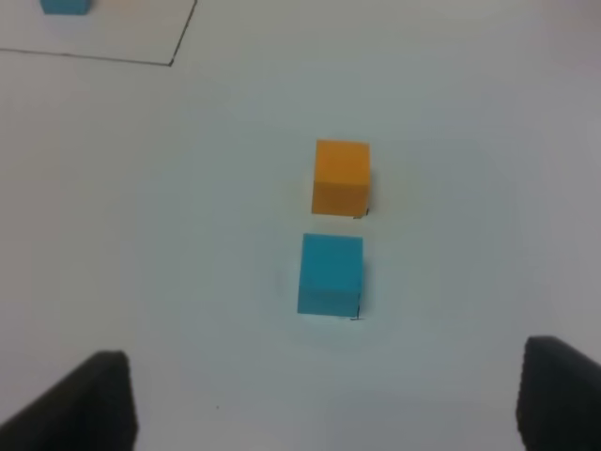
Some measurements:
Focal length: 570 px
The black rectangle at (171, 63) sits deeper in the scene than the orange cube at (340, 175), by 0.119 m.
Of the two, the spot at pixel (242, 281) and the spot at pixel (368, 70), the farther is the spot at pixel (368, 70).
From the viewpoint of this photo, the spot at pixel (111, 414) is 0.107 m away.
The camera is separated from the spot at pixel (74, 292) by 0.397 m.
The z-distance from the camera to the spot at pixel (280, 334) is 0.386 m.
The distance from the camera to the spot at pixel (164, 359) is 0.373 m.
